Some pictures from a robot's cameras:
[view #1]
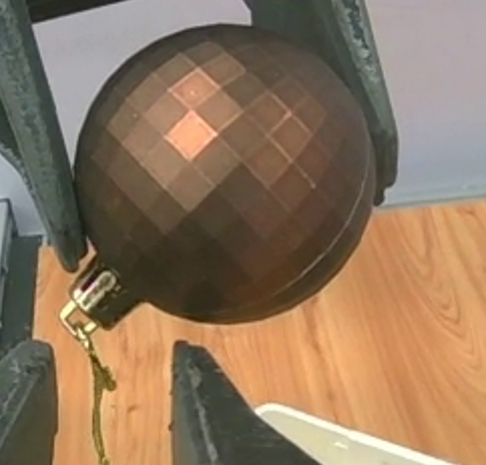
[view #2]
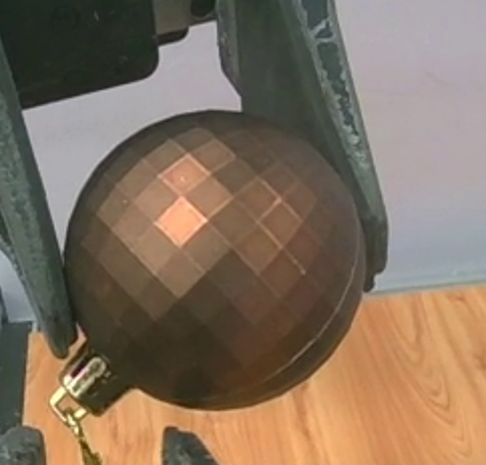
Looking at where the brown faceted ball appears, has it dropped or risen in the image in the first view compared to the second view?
risen
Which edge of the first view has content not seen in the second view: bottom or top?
bottom
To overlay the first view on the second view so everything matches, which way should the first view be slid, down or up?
down
